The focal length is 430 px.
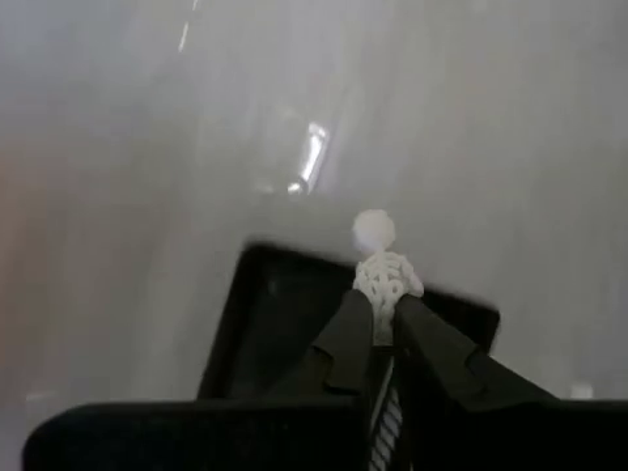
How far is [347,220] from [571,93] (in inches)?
5.85

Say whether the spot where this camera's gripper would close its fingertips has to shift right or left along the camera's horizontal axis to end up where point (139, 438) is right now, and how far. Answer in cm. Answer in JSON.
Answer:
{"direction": "left", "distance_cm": 3.3}

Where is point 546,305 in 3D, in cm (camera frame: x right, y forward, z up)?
(14.0, 24.5, -4.2)

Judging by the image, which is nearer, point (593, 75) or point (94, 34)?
point (94, 34)

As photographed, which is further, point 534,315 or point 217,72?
point 534,315

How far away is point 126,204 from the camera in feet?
0.619

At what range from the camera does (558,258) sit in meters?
0.242

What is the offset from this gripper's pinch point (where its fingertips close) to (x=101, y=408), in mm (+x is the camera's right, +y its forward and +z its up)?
(-36, -72, 6)

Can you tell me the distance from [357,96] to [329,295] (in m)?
0.098

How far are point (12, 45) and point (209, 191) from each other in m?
0.091

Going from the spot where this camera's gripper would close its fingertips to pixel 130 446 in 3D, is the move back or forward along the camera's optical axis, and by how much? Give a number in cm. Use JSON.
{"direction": "back", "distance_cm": 7.2}

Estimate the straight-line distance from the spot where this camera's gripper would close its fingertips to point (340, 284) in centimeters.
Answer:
10.1

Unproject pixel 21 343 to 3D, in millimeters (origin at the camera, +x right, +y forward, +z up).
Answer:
(-124, 187, -46)

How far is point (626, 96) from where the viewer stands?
0.777 ft

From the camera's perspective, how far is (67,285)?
188 millimetres

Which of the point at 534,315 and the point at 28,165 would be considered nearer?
the point at 28,165

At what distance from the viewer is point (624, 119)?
23.9 cm

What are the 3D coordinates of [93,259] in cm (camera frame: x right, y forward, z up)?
(-9.5, 18.9, -1.1)

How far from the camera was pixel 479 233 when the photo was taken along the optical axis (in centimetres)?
22.8

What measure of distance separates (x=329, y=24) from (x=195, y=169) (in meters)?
0.091

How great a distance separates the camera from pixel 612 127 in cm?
23.8

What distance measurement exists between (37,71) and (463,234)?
208 millimetres

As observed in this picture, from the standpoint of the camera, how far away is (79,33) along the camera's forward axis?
176 mm

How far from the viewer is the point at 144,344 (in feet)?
0.651

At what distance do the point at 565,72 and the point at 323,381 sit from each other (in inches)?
9.55
